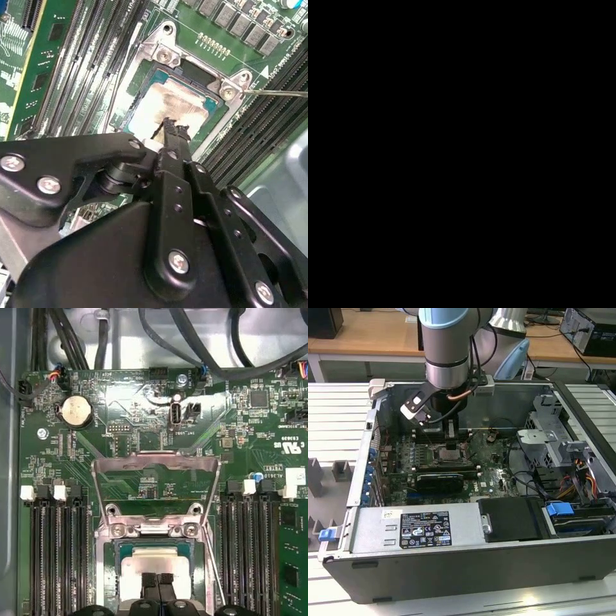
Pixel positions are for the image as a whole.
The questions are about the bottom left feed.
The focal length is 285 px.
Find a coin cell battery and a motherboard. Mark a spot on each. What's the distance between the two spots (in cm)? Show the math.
Coin cell battery: pixel (76, 411), depth ≈ 18.6 cm
Motherboard: pixel (257, 444), depth ≈ 18.9 cm
Gap across the image ≈ 12.2 cm
Depth gap = 18.9 - 18.6 = 0.3 cm
Straight-line distance = sqrt(gap across the image^2 + depth gap^2) = sqrt(12.2^2 + 0.3^2) = 12.2 cm
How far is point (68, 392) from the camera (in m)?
0.193
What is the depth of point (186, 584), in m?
0.174
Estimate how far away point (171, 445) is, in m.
0.189
